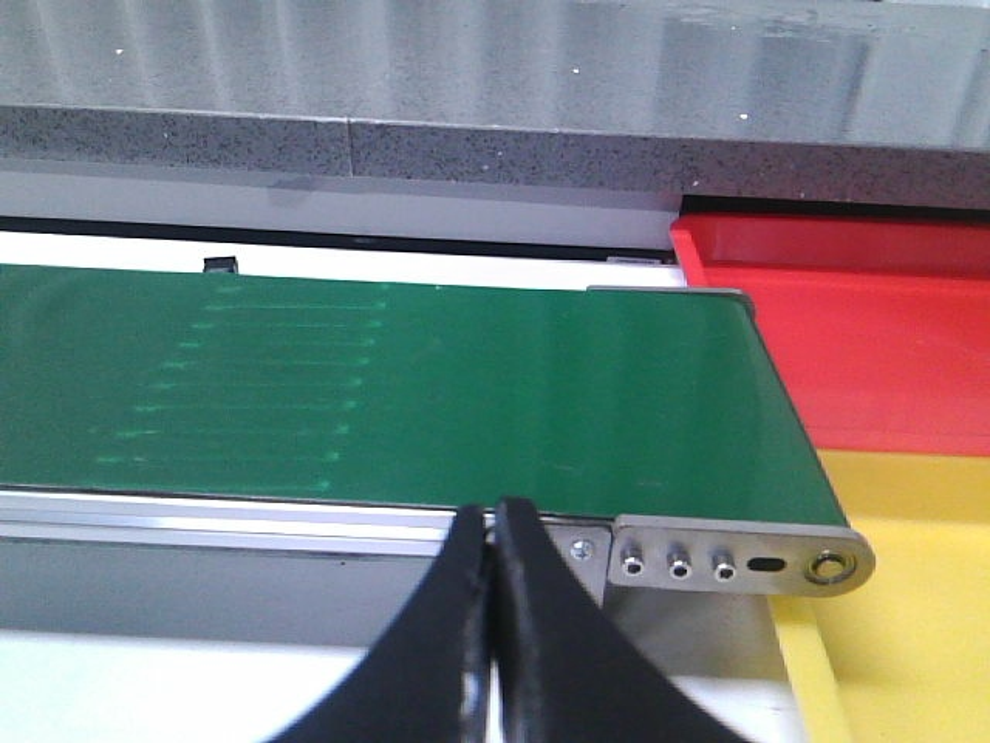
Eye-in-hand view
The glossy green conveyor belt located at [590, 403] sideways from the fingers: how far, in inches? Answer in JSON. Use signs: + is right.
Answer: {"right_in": 1.3}
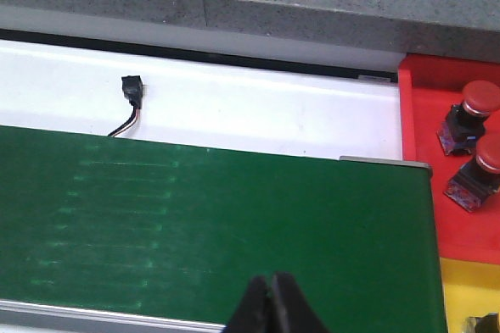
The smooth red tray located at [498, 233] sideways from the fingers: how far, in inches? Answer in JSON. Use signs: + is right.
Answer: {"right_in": 8.4}
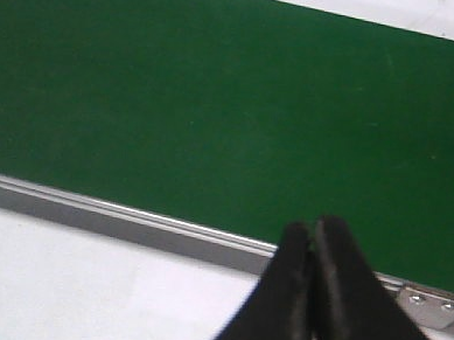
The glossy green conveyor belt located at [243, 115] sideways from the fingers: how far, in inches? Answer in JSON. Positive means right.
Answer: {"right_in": -1.7}
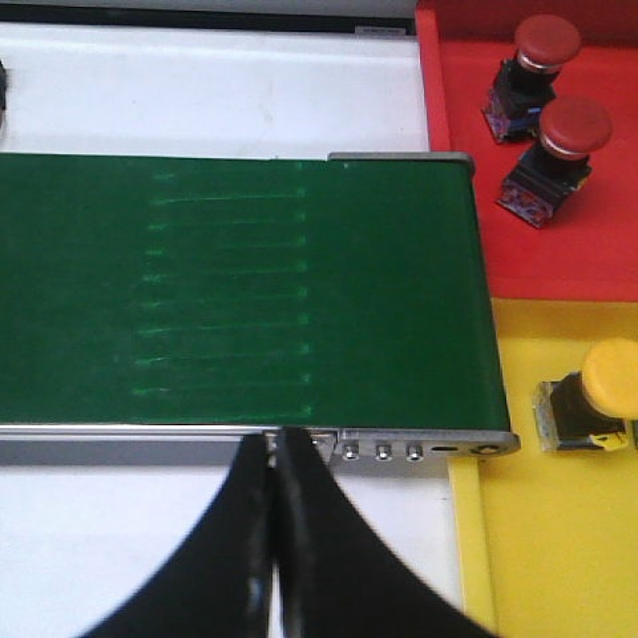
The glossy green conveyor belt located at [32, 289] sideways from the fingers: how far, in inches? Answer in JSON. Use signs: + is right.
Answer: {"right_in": -4.7}
